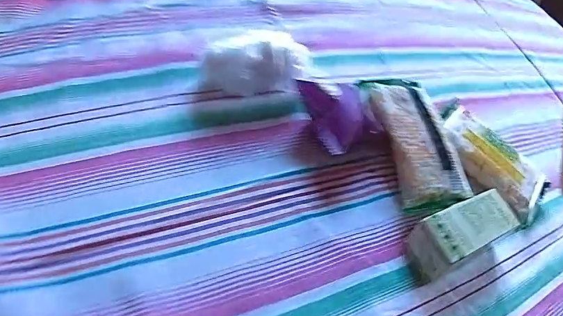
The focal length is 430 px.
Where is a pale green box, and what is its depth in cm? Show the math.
Location: (457, 239)
Edge pixels: (442, 209), (471, 255)
Size in pixels = √((471 - 442)² + (255 - 209)²) = 54 px
Physical size ≈ 3.1 cm
Distance from the camera = focal length · physical size / size in pixels = 430 · 3.1 / 54 = 24.7 cm
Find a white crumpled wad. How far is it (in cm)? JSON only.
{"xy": [252, 65], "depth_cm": 26.1}
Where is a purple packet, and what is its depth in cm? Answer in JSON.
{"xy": [336, 117], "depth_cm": 25.8}
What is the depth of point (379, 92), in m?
0.262
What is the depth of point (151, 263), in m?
0.201
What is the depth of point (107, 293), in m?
0.186
